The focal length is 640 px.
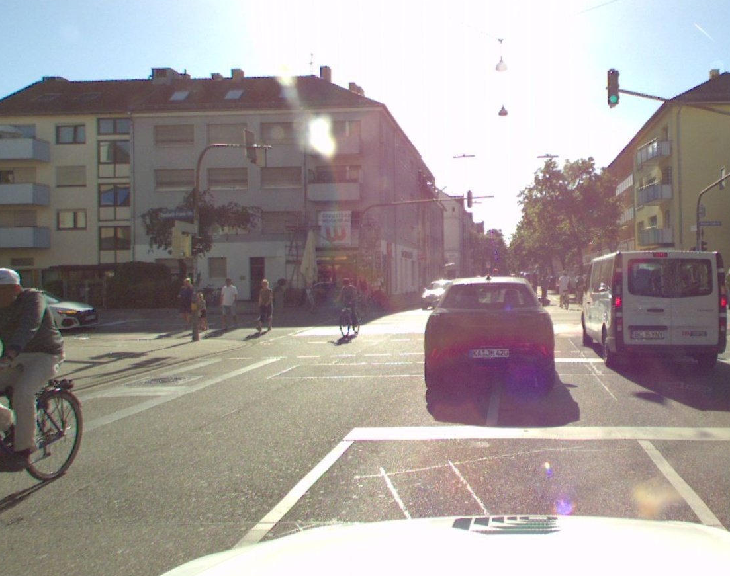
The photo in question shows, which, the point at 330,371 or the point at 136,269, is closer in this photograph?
the point at 330,371

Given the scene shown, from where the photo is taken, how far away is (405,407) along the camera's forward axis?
7711mm

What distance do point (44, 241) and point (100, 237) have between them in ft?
10.4

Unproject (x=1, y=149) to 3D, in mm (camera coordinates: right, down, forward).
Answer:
(-21617, -8508, 44904)

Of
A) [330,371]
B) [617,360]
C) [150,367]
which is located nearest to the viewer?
[617,360]

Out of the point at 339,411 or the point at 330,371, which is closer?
the point at 339,411

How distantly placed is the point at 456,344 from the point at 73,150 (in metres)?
43.0

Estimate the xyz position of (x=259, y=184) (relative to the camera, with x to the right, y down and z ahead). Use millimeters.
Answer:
(-6261, -6534, 42757)

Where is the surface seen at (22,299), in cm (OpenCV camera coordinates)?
(-257, 8, 567)

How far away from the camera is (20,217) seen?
152 feet

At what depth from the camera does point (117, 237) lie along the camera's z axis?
47.5 m

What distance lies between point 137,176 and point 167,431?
40.0 metres

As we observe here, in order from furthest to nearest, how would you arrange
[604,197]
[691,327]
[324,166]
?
1. [604,197]
2. [324,166]
3. [691,327]

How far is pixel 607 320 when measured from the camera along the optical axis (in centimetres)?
1003

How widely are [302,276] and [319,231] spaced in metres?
3.37

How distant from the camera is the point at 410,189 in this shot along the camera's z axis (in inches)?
2068

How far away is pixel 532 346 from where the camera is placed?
318 inches

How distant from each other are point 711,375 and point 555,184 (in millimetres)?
39569

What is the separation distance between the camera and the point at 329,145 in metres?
40.4

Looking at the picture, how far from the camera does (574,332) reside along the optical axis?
1661 centimetres

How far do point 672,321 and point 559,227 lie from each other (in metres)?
44.4

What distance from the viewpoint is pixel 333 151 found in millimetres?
40337

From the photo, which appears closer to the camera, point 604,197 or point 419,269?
point 604,197
